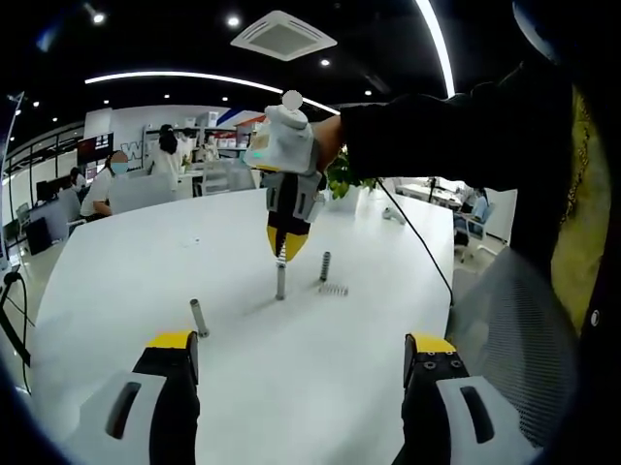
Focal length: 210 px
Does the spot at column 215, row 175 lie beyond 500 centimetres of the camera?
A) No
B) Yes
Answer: A
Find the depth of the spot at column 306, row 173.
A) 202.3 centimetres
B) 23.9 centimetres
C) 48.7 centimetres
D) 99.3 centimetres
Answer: B
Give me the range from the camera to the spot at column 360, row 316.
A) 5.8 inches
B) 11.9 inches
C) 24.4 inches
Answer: B
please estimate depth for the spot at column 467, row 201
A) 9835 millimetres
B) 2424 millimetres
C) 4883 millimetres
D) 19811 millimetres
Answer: B
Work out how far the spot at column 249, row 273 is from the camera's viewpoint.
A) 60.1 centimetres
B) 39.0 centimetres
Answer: B
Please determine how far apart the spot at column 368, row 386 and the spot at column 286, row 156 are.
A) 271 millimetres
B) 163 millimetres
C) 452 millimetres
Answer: A
